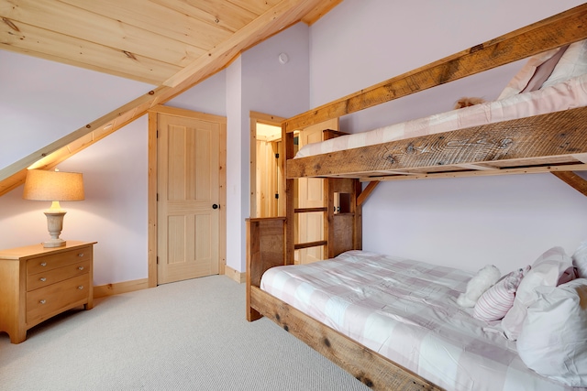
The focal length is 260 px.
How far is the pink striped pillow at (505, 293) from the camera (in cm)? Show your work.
Opposite edges: (528, 265), (487, 321)
True span ≈ 33.4 cm
Apparent span = √((528 − 487)² + (321 − 265)²) = 69 px
Distance from the camera = focal length × true span ÷ apparent span = 260 × 33.4 ÷ 69 = 125.9 cm
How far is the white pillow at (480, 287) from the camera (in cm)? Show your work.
Opposite edges: (496, 266), (459, 305)
True span ≈ 29.8 cm
Apparent span = √((496 − 459)² + (305 − 266)²) = 54 px
Distance from the camera = focal length × true span ÷ apparent span = 260 × 29.8 ÷ 54 = 143.5 cm
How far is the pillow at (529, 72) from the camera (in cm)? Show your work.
Opposite edges: (496, 99), (567, 46)
True span ≈ 43.1 cm
Apparent span = √((567 − 496)² + (99 − 46)²) = 89 px
Distance from the camera = focal length × true span ÷ apparent span = 260 × 43.1 ÷ 89 = 125.9 cm
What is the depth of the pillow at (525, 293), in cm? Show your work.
Opposite edges: (566, 253), (501, 328)
True span ≈ 40.6 cm
Apparent span = √((566 − 501)² + (328 − 253)²) = 99 px
Distance from the camera = focal length × true span ÷ apparent span = 260 × 40.6 ÷ 99 = 106.6 cm
